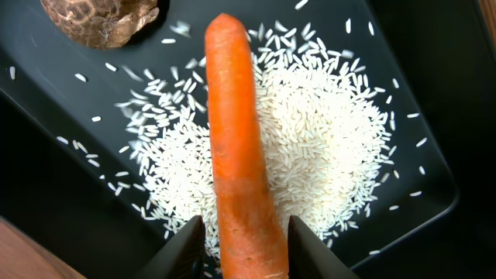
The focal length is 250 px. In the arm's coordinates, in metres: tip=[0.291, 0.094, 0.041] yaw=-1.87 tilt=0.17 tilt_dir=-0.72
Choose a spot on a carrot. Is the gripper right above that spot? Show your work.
Carrot: at (253, 243)
Where the gripper would land: (243, 202)
Gap right in the picture ~ 0.005 m
Gap up in the picture ~ -0.020 m
Picture right, in the arm's axes = (cos(yaw), sin(yaw)) = (cos(-1.87), sin(-1.87)) = (-0.295, -0.956)
Picture up, in the arm's axes = (-sin(yaw), cos(yaw)) = (0.956, -0.295)
Move = gap right * picture right + gap up * picture up = 0.005 * (-0.295, -0.956) + (-0.020) * (0.956, -0.295) = (-0.021, 0.001) m
Target = tip + move = (0.291, 0.094) + (-0.021, 0.001) = (0.270, 0.095) m
Length of the move = sqrt((-0.021)**2 + 0.001**2) = 0.021 m
Lined up (within 0.02 m)? 0.021 >= 0.02, so no
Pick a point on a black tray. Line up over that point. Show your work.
Black tray: at (60, 101)
Where the gripper would land: (243, 202)
Gap right in the picture ~ -0.087 m
Gap up in the picture ~ 0.042 m
Picture right, in the arm's axes = (cos(yaw), sin(yaw)) = (cos(-1.87), sin(-1.87)) = (-0.295, -0.956)
Picture up, in the arm's axes = (-sin(yaw), cos(yaw)) = (0.956, -0.295)
Move = gap right * picture right + gap up * picture up = -0.087 * (-0.295, -0.956) + 0.042 * (0.956, -0.295) = (0.066, 0.071) m
Target = tip + move = (0.291, 0.094) + (0.066, 0.071) = (0.357, 0.165) m
Length of the move = sqrt(0.066**2 + 0.071**2) = 0.097 m
Lined up before moving (within 0.02 m)? 0.097 >= 0.02, so no
